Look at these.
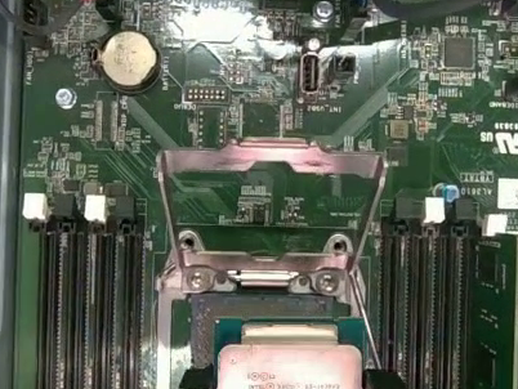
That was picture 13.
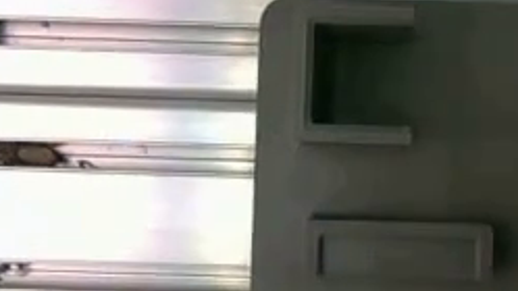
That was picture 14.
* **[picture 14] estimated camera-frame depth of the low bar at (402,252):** 254 millimeters
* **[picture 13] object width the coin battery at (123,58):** 21 millimeters
